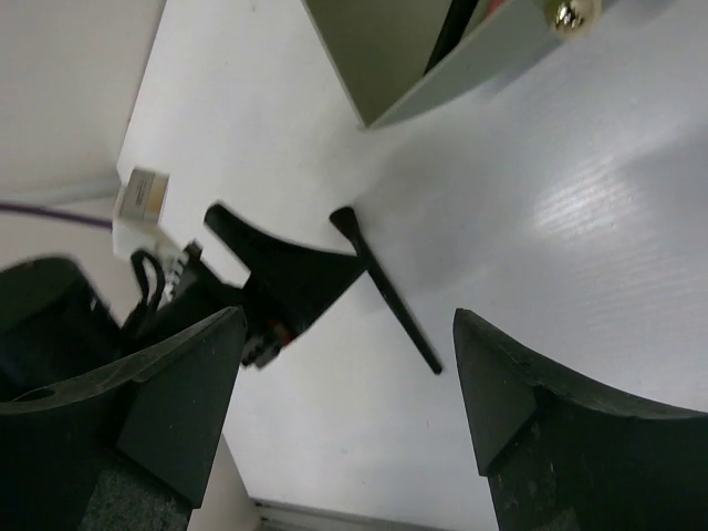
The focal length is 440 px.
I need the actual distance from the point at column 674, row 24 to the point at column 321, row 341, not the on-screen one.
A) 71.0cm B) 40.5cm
B) 40.5cm
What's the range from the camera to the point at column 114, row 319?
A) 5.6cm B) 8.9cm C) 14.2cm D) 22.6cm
D) 22.6cm
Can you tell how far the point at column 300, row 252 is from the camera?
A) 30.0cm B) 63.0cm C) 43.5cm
A) 30.0cm
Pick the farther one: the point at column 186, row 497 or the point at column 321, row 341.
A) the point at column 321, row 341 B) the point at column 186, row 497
A) the point at column 321, row 341
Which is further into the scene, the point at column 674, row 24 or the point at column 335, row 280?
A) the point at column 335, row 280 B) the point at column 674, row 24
A) the point at column 335, row 280
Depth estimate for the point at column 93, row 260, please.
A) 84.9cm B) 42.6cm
A) 84.9cm
